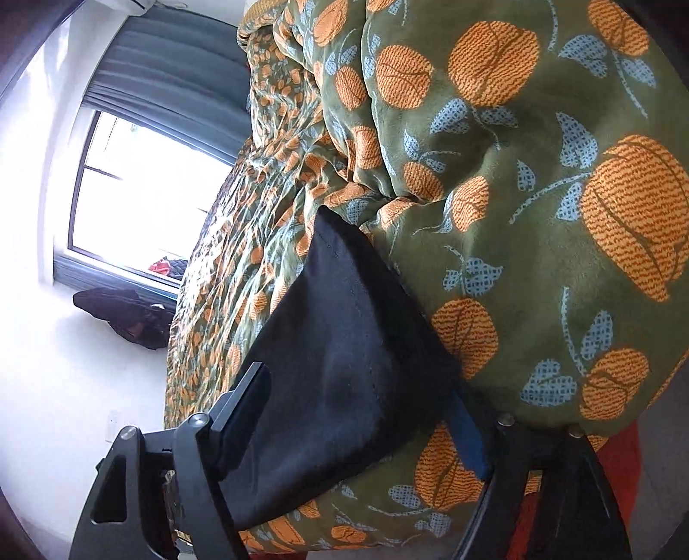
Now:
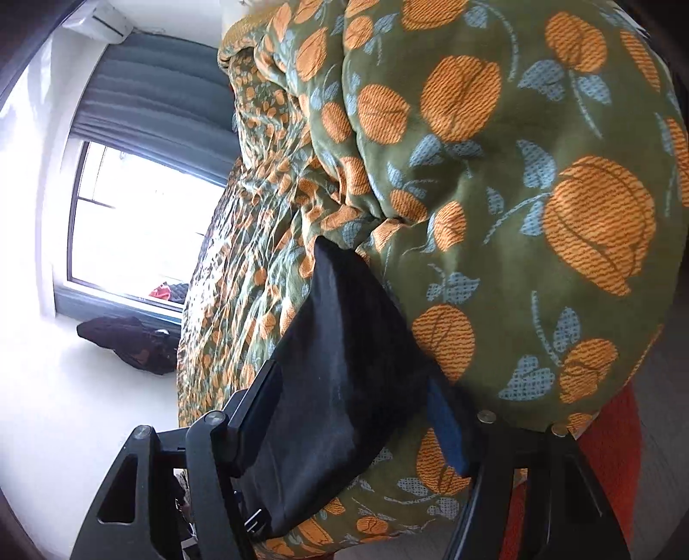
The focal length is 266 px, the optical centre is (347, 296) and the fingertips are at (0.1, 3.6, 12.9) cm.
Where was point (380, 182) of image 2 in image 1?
[394, 153]
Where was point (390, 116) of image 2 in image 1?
[412, 78]
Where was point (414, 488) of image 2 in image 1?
[405, 499]
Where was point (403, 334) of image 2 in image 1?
[414, 324]
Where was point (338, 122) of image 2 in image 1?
[353, 87]
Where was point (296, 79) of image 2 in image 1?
[312, 46]
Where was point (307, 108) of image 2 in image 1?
[321, 75]
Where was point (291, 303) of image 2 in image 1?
[284, 282]
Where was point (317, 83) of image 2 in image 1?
[334, 48]
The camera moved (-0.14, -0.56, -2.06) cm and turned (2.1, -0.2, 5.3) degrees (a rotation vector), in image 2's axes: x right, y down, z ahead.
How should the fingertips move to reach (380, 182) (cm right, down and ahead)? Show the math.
In image 1: (394, 153)
Lens distortion: too large to triangulate
Depth ≈ 15.4 cm
Right of the camera ≈ 2.1 cm
Down from the camera ≈ -7.1 cm
Offset = (right, down, depth) − fingertips = (2.1, -7.1, 15.4) − (0.1, 3.6, 12.9) = (2.0, -10.7, 2.5) cm
Would closing now pinch that exact spot? no
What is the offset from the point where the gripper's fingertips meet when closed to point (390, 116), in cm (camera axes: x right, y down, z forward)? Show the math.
In image 1: (412, 78)
Lens distortion: too large to triangulate
Depth ≈ 11.0 cm
Right of the camera ≈ 2.2 cm
Down from the camera ≈ -9.0 cm
Offset = (right, down, depth) − fingertips = (2.2, -9.0, 11.0) − (0.1, 3.6, 12.9) = (2.1, -12.6, -1.9) cm
Would closing now pinch that exact spot? no
